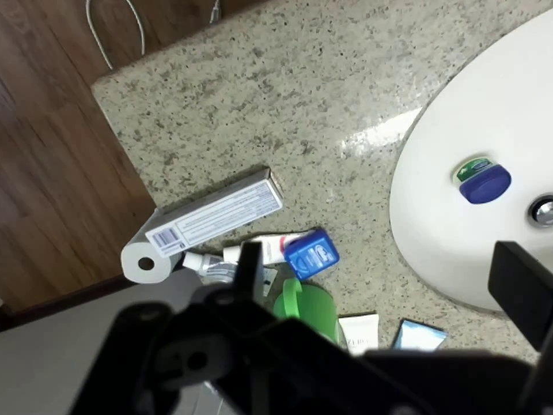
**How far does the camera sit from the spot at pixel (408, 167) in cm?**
Estimated at 40.7 cm.

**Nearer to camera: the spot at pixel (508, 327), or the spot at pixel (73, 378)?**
The spot at pixel (508, 327) is in front.

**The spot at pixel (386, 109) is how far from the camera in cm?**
38.5 cm or so.

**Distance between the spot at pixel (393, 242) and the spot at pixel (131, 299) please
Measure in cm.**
roughly 117.5 cm

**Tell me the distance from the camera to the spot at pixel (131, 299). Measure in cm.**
Approximately 141.9 cm.

